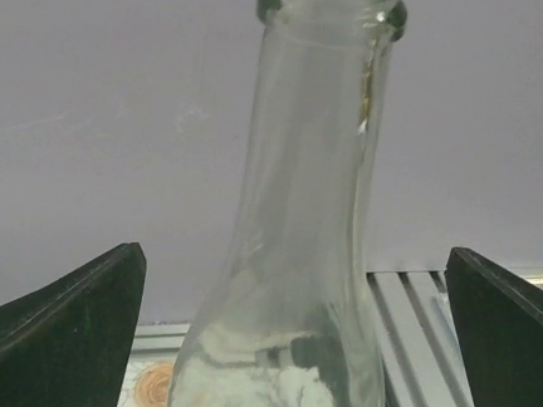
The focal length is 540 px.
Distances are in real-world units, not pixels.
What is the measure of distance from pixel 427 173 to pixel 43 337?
36.2 cm

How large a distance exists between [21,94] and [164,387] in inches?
8.20

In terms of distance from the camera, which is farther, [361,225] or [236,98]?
[361,225]

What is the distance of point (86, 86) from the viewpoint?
13.72 inches

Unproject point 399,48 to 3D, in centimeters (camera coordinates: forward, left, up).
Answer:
(34.9, -8.4, 10.2)

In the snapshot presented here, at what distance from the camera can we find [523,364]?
0.317ft

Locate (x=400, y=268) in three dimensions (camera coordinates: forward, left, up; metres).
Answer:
(0.470, -0.114, -0.057)

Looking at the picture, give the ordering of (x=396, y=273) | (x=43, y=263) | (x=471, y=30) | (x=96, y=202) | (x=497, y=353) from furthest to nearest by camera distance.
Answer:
(x=396, y=273)
(x=43, y=263)
(x=96, y=202)
(x=471, y=30)
(x=497, y=353)

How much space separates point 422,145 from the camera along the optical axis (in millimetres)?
397

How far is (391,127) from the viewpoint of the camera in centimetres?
38.6

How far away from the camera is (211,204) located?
0.412 m

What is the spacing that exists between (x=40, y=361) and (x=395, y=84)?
1.046 feet

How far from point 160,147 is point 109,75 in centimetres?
5.9

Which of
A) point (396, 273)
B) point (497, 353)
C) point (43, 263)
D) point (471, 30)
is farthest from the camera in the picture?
point (396, 273)

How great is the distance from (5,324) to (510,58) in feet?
1.183

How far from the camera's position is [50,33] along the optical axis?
327 mm

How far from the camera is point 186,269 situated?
0.447 metres

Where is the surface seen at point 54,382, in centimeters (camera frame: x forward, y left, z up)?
(9.7, 3.8, -3.1)

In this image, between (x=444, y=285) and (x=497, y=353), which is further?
(x=444, y=285)

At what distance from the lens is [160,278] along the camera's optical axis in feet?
1.476

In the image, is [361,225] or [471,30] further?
[361,225]

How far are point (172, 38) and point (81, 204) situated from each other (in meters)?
0.144

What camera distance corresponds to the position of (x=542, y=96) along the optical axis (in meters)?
0.380
